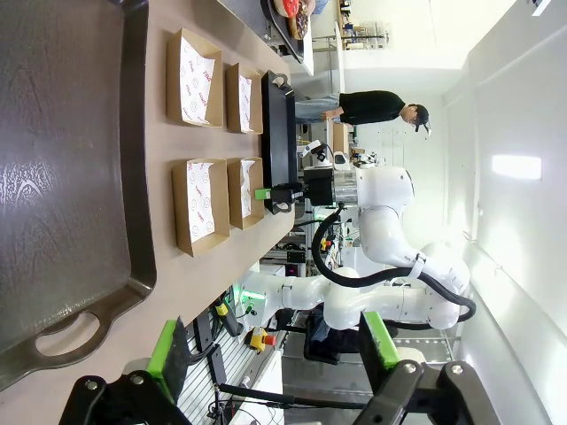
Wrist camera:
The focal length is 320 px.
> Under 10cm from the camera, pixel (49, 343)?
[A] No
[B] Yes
[A] No
